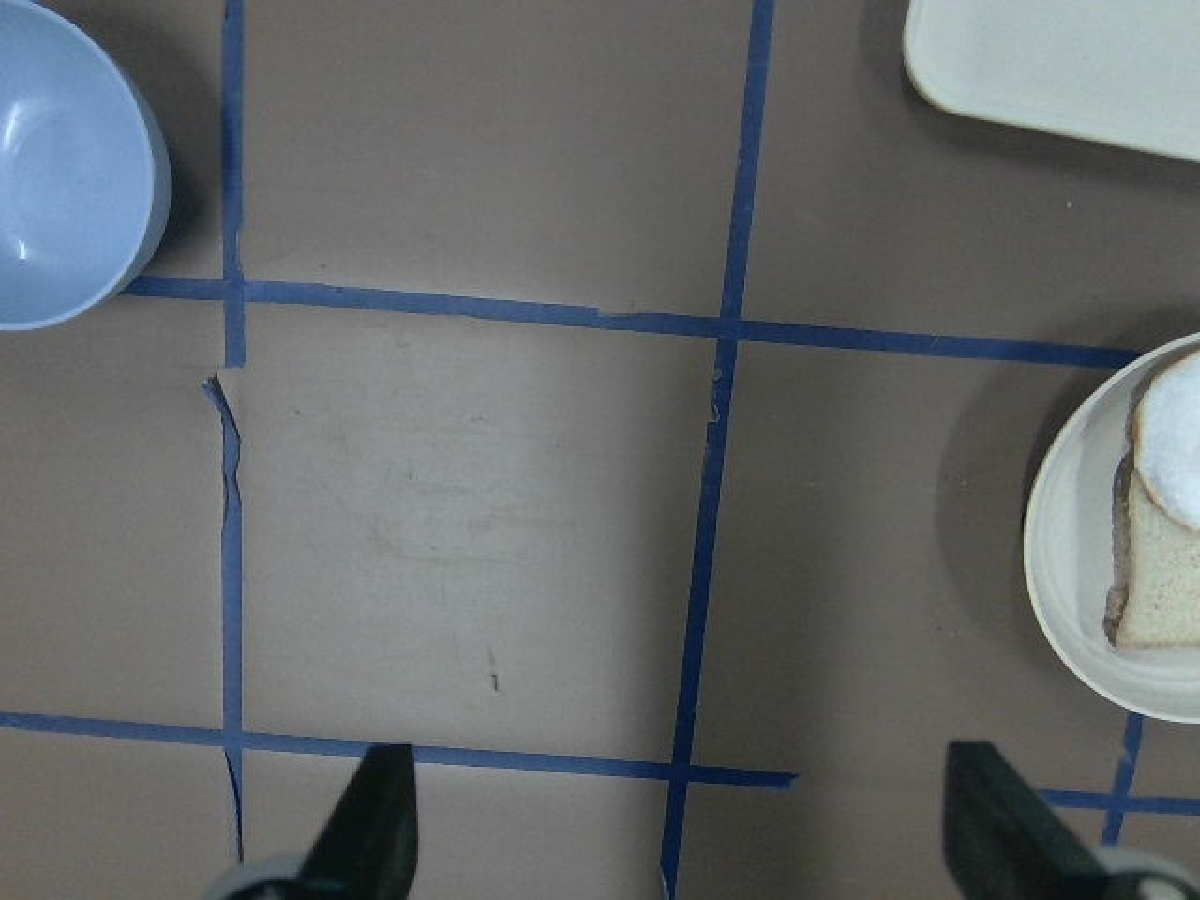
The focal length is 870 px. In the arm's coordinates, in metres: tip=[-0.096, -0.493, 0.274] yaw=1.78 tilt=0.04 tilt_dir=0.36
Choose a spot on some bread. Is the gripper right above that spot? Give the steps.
Bread: at (1155, 488)
Where the gripper would land: (630, 485)
Gap right in the image ~ 0.250 m
Gap up in the image ~ -0.002 m
Image right, in the arm's axes = (cos(yaw), sin(yaw)) = (cos(1.78), sin(1.78)) = (-0.208, 0.978)
Image up, in the arm's axes = (-sin(yaw), cos(yaw)) = (-0.978, -0.208)
Move = gap right * image right + gap up * image up = 0.250 * (-0.208, 0.978) + (-0.002) * (-0.978, -0.208) = (-0.050, 0.245) m
Goal = tip + move = (-0.096, -0.493) + (-0.050, 0.245) = (-0.146, -0.248) m
Length of the move = sqrt((-0.050)**2 + 0.245**2) = 0.250 m
Lined up (within 0.02 m)? 0.250 >= 0.02, so no
